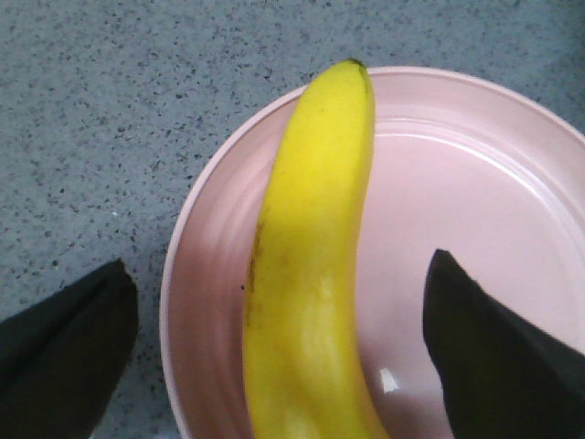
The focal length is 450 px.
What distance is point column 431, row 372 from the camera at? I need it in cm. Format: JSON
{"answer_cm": 17.9}

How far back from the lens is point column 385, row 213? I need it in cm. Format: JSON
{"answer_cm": 20.1}

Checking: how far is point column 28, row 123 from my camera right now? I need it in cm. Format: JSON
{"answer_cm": 21.4}

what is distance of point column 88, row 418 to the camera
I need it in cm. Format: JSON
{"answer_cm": 8.1}

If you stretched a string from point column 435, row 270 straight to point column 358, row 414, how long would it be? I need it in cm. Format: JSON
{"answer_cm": 6.4}

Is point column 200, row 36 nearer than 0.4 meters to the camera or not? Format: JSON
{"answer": true}

